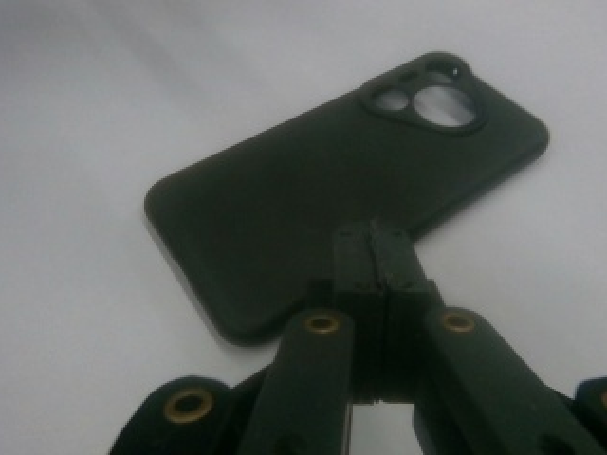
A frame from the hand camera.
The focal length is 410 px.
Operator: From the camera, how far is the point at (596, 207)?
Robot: 16.0 centimetres
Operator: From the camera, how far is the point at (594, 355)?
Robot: 12.7 centimetres
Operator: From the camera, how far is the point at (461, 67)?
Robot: 19.8 centimetres
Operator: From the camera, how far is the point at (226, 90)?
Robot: 20.4 centimetres
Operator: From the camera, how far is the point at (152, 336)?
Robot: 13.5 centimetres
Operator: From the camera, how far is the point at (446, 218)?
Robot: 15.8 centimetres
